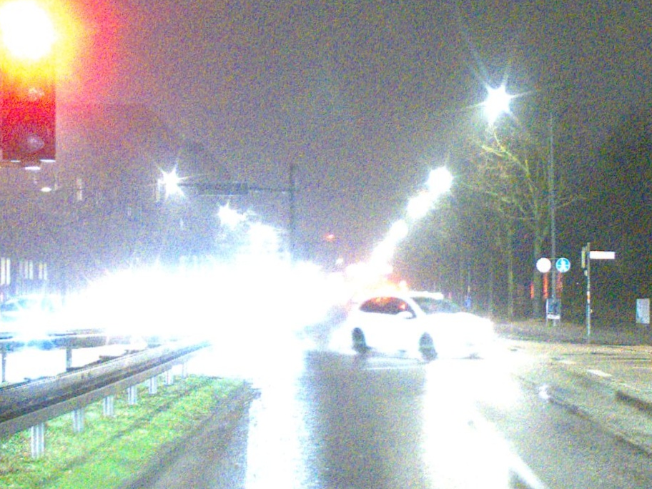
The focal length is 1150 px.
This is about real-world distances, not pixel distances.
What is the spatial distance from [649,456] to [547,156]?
152ft

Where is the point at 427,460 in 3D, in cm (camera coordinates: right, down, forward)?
(96, 196, 1087)

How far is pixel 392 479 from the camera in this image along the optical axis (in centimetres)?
985

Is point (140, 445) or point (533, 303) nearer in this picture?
point (140, 445)

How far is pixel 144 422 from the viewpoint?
1187 centimetres

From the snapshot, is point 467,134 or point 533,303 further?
point 467,134

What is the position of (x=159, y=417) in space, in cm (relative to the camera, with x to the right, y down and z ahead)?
(-175, 175, 1226)

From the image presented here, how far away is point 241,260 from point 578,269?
1778 centimetres

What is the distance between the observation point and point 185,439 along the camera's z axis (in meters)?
11.3

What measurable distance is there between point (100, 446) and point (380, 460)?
2660 mm

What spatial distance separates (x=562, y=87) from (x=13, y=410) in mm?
50224

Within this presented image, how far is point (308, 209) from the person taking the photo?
139ft

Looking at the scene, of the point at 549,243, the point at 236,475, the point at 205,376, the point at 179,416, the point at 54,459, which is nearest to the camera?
the point at 54,459

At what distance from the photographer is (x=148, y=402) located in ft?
44.6

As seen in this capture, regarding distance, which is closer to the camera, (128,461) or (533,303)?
(128,461)

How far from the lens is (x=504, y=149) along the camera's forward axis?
57.1 metres

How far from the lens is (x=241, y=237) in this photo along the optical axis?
42.2 m

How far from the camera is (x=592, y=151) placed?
190ft

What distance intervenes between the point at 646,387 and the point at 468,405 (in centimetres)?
411

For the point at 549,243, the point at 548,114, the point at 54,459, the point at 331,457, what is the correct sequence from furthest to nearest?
the point at 548,114 → the point at 549,243 → the point at 331,457 → the point at 54,459

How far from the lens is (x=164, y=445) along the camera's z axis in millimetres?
10718

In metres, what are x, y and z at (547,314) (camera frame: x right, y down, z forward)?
(10.18, 3.07, 52.41)

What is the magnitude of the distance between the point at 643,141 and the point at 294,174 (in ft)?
119
